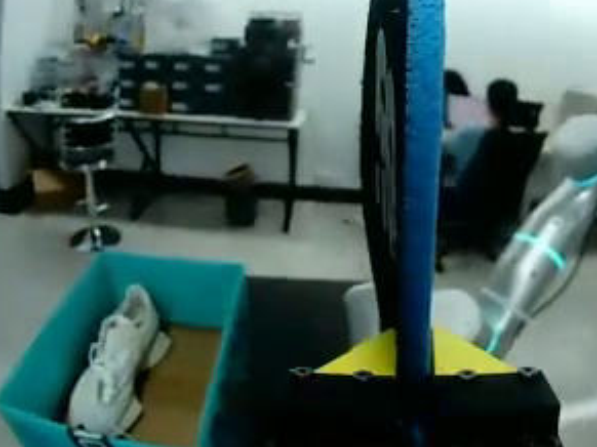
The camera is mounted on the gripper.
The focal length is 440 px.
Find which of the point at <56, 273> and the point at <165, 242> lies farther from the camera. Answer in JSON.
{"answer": "point at <165, 242>"}
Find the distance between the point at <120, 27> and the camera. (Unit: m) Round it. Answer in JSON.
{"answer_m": 2.9}
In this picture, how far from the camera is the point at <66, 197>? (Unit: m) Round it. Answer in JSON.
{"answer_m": 2.9}
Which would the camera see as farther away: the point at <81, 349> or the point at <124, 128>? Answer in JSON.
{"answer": "point at <124, 128>"}
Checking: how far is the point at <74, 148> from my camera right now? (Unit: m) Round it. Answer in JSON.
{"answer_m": 2.2}
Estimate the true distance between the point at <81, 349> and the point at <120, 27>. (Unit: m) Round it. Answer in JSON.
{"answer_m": 2.9}
